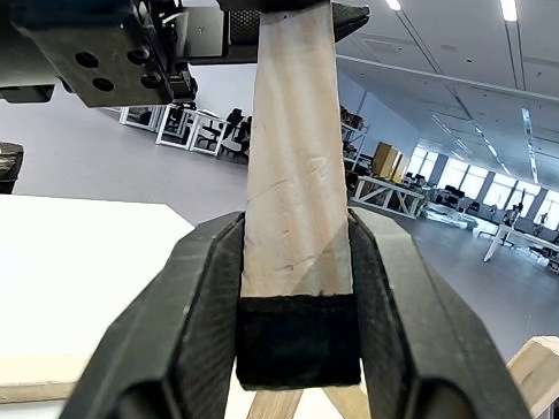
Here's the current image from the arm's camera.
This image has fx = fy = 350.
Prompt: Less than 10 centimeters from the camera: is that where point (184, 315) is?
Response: Yep

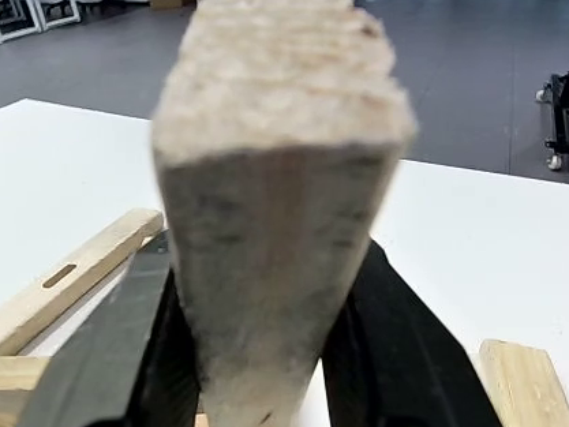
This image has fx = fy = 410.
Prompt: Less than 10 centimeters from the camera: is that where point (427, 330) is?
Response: Yep

